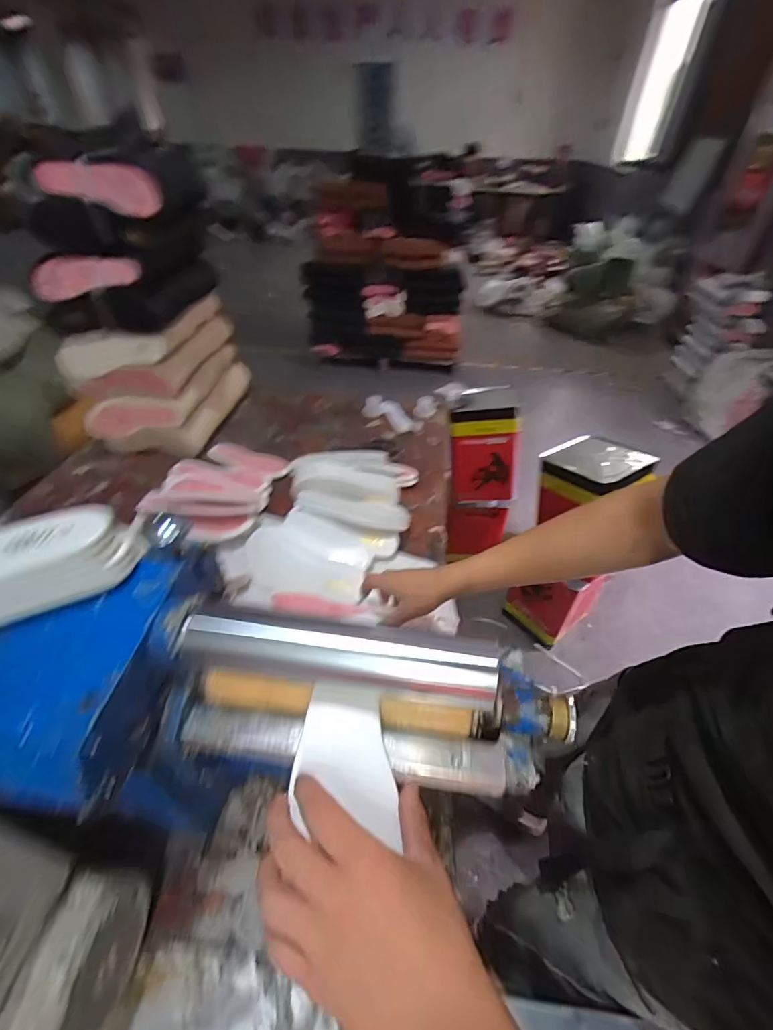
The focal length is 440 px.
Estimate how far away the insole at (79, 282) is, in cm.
82.1
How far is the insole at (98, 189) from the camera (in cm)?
74.3
